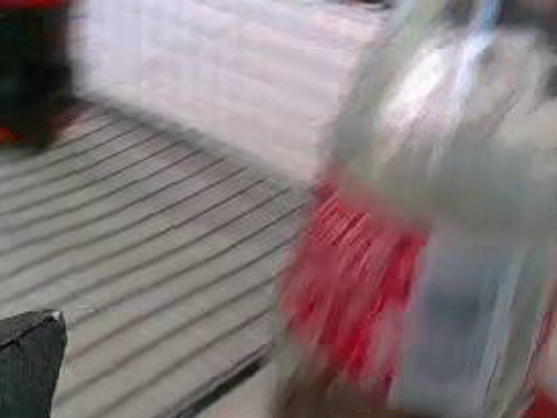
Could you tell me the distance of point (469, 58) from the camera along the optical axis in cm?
13.7

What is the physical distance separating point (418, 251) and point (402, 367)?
2.2 cm

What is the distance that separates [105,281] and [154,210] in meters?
0.058

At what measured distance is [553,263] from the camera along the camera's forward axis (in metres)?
0.139

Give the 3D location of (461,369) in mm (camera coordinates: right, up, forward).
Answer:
(32, -28, 140)

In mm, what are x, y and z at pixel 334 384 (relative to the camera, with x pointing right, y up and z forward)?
(11, -33, 149)

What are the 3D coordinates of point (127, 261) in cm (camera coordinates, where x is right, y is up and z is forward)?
(-5.4, -1.9, 29.3)

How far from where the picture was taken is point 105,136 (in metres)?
0.383

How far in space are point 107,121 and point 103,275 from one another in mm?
132

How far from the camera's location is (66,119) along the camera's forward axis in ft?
1.233

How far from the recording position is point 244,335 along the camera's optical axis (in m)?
0.260

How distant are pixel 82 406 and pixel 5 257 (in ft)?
0.286

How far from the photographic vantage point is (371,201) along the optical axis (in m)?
0.139

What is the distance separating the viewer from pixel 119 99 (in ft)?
1.361

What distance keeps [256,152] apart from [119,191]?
7.6 cm

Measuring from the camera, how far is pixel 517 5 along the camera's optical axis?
139 mm

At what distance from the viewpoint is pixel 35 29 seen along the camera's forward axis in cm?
34.3
